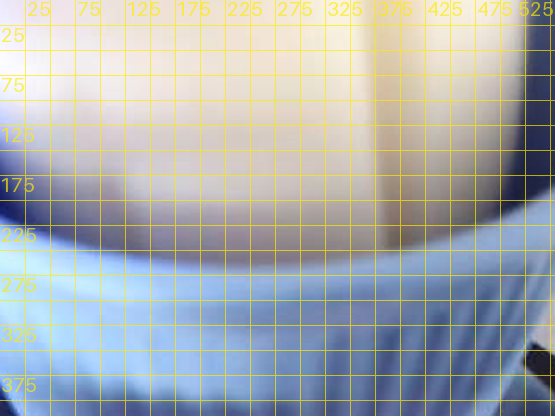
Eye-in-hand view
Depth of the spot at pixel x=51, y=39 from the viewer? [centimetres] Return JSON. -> {"result_cm": 10.4}
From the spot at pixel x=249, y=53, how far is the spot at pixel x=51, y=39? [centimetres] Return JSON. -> {"result_cm": 2.7}
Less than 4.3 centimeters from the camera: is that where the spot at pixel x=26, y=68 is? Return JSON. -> {"result": false}
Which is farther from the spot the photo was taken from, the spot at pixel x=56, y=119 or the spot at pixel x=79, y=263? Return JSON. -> {"result": "spot at pixel x=56, y=119"}
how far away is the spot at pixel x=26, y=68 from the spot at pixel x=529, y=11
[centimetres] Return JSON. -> {"result_cm": 6.5}
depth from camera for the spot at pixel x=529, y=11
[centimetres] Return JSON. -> {"result_cm": 9.5}
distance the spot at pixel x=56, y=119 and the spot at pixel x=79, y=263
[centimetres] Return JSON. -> {"result_cm": 5.5}
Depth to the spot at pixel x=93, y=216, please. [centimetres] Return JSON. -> {"result_cm": 11.4}
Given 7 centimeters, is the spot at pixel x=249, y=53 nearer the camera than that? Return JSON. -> {"result": false}
